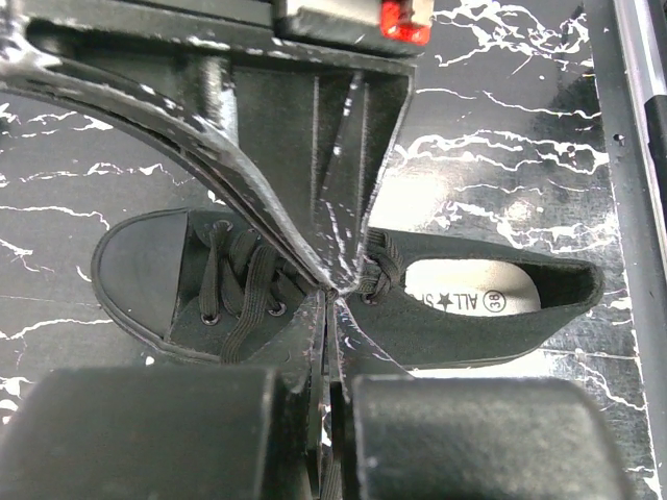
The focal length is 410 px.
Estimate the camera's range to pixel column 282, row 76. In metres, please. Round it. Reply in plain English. From the viewpoint of this photo, pixel column 282, row 76 is 0.10 metres away.
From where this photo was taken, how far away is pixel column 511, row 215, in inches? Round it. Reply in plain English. The depth of pixel column 511, row 215 is 11 inches.
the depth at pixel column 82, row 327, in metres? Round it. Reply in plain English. The camera sees pixel column 82, row 327 at a depth of 0.23 metres.
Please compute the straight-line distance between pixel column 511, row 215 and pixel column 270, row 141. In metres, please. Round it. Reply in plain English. Pixel column 511, row 215 and pixel column 270, row 141 sit about 0.21 metres from each other.
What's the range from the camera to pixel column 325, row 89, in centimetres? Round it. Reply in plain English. In this image, the depth of pixel column 325, row 89 is roughly 11 centimetres.
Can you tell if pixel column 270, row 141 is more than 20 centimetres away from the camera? No
